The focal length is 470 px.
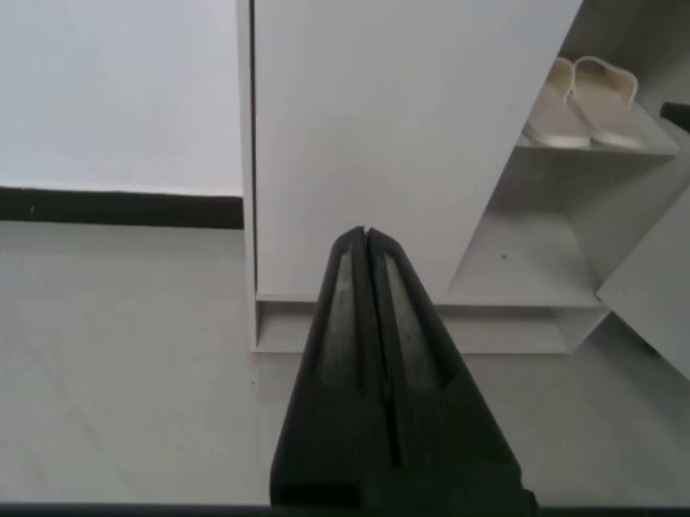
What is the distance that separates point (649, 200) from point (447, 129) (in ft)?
0.951

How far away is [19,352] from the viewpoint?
568 millimetres

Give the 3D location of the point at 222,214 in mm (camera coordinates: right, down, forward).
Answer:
(-189, -67, 712)

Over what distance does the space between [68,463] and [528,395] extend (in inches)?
22.30

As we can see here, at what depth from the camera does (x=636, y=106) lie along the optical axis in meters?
0.538

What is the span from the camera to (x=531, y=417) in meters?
0.615

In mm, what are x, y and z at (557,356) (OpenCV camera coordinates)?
(302, 141, 678)

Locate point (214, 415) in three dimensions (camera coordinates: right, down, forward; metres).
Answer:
(-0.157, 0.189, 0.554)

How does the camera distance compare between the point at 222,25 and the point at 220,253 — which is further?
the point at 220,253

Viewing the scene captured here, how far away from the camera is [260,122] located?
359 mm

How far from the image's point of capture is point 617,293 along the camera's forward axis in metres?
0.553

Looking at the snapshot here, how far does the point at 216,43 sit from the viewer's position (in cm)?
54.6

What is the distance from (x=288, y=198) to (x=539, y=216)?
0.411m

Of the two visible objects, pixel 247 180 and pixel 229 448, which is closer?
pixel 247 180

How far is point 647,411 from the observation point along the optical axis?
25.37 inches

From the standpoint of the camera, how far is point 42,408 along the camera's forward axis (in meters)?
0.529

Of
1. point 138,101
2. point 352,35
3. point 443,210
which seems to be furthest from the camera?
point 138,101

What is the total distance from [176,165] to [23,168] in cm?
21.1

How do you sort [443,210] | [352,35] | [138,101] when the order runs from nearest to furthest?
[352,35]
[443,210]
[138,101]

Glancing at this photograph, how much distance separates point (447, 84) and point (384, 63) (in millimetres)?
52

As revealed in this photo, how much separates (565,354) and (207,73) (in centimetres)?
61.8

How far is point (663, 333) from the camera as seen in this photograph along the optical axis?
20.38 inches

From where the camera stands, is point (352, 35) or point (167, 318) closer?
point (352, 35)
